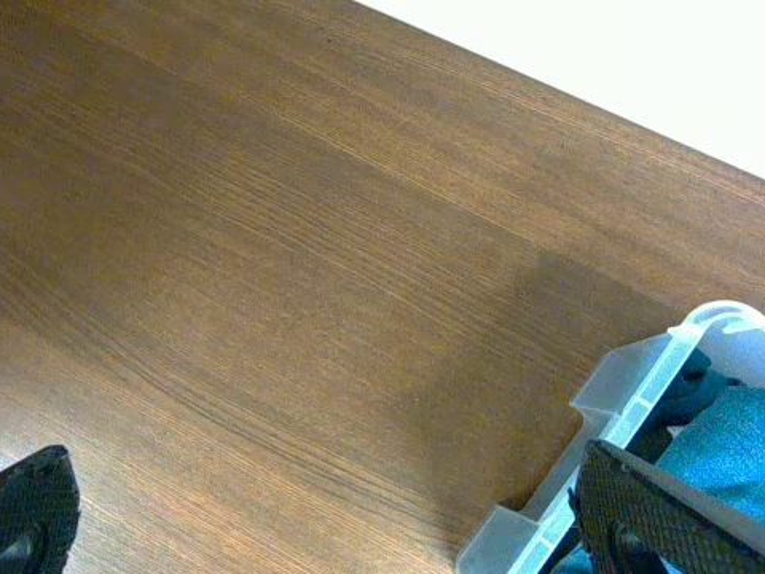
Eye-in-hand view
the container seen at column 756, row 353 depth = 0.33 metres
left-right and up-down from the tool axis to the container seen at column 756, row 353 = right 0.27 metres, down 0.11 metres
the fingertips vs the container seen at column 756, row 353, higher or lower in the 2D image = lower
